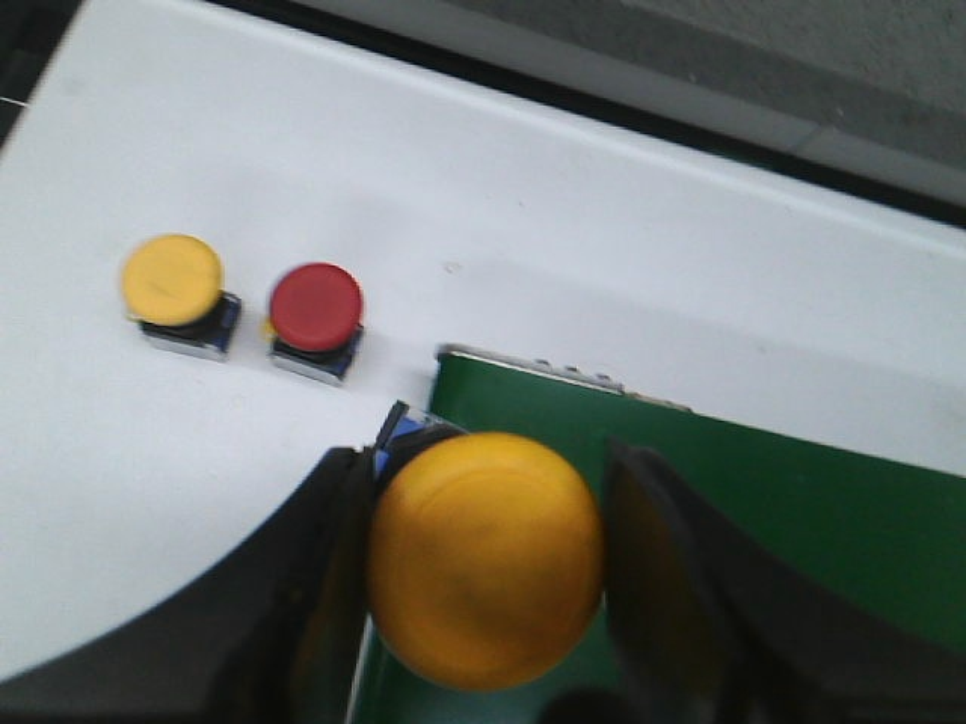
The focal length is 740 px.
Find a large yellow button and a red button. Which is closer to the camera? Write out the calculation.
Large yellow button: at (485, 573), depth ≈ 10.9 cm
Red button: at (317, 300), depth ≈ 29.7 cm
Compare the depths: 10.9 < 29.7
Answer: large yellow button
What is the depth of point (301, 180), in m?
0.390
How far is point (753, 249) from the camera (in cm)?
43.0
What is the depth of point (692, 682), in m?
0.083
